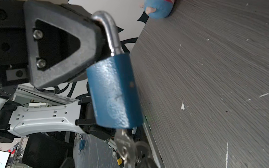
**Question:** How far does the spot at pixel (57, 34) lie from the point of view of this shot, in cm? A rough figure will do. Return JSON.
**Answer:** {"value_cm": 12}

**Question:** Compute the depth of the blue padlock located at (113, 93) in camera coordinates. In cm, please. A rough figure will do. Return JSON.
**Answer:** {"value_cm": 8}

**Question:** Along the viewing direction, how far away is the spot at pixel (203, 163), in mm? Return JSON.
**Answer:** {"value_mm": 280}

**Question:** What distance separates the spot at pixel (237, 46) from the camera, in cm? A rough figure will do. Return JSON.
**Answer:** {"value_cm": 28}

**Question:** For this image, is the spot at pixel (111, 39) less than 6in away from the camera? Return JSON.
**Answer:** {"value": true}

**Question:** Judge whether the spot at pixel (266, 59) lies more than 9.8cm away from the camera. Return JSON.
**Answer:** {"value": true}

